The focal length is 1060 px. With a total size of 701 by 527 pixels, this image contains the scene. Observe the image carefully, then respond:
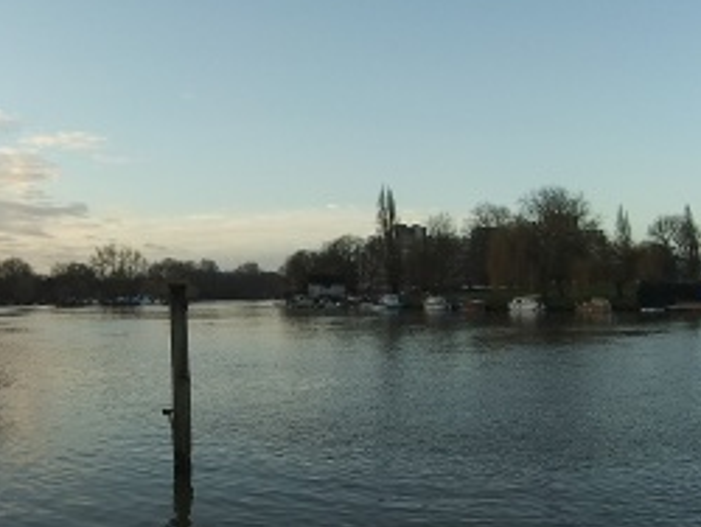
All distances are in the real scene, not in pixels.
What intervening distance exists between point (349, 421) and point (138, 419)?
17.4 ft

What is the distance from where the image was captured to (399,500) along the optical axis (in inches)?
657

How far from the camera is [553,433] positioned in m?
24.4

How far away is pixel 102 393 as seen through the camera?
109ft

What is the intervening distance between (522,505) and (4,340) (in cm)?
6220

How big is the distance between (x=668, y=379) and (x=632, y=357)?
37.0 ft

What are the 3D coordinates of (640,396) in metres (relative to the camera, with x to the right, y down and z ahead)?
(8.47, 3.97, 32.53)

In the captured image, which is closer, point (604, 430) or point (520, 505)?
point (520, 505)

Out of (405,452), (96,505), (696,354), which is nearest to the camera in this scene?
(96,505)

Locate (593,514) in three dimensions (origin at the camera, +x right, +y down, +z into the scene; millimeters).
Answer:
(3496, 3680, 15964)

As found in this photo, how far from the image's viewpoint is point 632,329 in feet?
270

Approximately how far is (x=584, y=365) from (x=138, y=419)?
76.2 ft

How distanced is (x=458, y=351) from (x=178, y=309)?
126 ft

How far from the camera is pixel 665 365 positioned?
4491 cm

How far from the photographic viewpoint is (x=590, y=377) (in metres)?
39.0

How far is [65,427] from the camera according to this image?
25.1 meters

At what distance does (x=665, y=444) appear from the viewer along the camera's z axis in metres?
23.1

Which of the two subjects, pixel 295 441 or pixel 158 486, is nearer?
pixel 158 486

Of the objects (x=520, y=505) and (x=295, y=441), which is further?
(x=295, y=441)

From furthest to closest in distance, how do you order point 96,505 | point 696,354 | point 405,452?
point 696,354 → point 405,452 → point 96,505

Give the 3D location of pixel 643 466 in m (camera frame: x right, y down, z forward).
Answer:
(5.33, 3.77, 20.26)

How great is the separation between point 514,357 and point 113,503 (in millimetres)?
35811

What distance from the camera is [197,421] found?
2609cm
